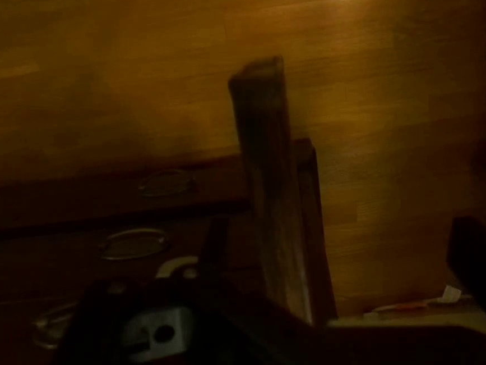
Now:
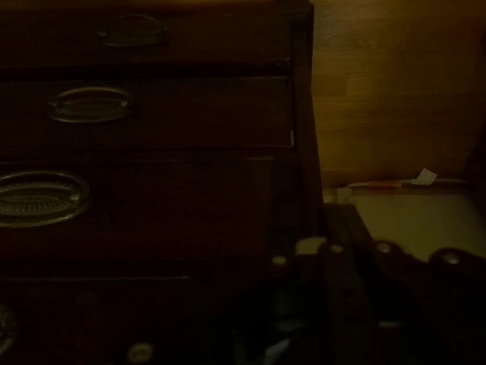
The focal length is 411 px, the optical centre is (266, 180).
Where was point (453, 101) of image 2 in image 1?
[458, 217]
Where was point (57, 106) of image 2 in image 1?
[105, 247]
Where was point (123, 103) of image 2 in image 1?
[160, 239]
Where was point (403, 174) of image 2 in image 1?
[427, 293]
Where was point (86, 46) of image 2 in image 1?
[128, 198]
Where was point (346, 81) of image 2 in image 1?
[354, 208]
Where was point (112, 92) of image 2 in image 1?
[151, 232]
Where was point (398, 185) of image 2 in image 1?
[424, 304]
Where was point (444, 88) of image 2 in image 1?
[446, 206]
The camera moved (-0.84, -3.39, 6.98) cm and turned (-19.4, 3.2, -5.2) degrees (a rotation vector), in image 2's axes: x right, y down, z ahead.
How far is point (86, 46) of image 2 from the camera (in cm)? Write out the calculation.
In image 1: (128, 198)
Lens distortion: small
With the camera's turn undone = (128, 198) rotated by (19.4, -3.2, 5.2) degrees = (100, 39)
Parallax in x = 100 - 86 = 14 px
Pixels from centre = 100 - 266 = -166 px
Depth = (focal length * move right - pixels from centre * move ahead) / parallax = (411 * (-0.84) - (-166) * 6.98) / 14 = (-345.24 - (-1158.68)) / 14 = 813.44 / 14 = 58.1 cm
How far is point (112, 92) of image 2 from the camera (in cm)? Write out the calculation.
In image 1: (151, 232)
Lens distortion: small
With the camera's turn undone = (151, 232) rotated by (19.4, -3.2, 5.2) degrees = (125, 79)
Parallax in x = 125 - 112 = 13 px
Pixels from centre = 125 - 266 = -141 px
Depth = (focal length * move right - pixels from centre * move ahead) / parallax = (411 * (-0.84) - (-141) * 6.98) / 13 = (-345.24 - (-984.18)) / 13 = 638.94 / 13 = 49.1 cm
